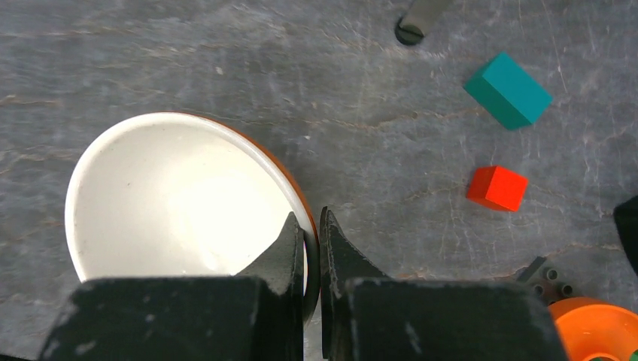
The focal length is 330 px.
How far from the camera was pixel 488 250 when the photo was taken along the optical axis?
244 millimetres

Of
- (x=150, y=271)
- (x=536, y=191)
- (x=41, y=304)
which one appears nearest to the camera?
(x=150, y=271)

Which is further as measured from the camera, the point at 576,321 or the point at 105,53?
the point at 105,53

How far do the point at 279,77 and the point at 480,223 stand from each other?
0.609 feet

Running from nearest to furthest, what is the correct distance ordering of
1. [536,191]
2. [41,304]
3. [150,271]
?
1. [150,271]
2. [41,304]
3. [536,191]

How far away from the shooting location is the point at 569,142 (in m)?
0.25

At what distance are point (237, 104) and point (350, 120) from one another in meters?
0.08

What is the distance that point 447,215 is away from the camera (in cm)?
24.2

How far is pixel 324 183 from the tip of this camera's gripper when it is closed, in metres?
0.09

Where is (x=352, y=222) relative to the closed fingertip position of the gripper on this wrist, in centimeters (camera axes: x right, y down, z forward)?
(2.7, 1.3, 8.7)

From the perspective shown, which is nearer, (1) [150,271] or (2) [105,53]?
(1) [150,271]

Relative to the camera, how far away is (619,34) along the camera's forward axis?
25.9cm

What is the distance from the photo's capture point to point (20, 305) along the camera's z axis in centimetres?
21.8

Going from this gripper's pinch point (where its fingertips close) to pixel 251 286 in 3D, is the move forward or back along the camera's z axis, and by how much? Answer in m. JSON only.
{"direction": "back", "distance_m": 0.116}

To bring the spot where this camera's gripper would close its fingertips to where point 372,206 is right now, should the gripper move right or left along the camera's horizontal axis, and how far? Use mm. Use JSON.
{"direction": "right", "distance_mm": 42}

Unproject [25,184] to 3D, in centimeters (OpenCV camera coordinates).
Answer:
(-20.1, 0.2, 22.1)

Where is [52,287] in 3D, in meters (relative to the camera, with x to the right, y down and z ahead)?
(-0.181, 0.072, 0.220)

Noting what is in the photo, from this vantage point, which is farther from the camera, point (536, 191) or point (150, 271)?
point (536, 191)

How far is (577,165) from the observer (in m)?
0.25

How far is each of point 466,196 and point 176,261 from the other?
0.665 feet

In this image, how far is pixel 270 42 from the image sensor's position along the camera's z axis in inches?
9.34

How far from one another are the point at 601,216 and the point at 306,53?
0.26 meters

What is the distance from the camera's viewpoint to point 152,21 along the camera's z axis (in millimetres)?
232

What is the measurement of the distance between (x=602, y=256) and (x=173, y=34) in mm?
365

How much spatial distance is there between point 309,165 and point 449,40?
5.68 inches

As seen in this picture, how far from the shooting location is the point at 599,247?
25.1 centimetres

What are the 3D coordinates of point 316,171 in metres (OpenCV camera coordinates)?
(-0.001, -0.007, 0.236)
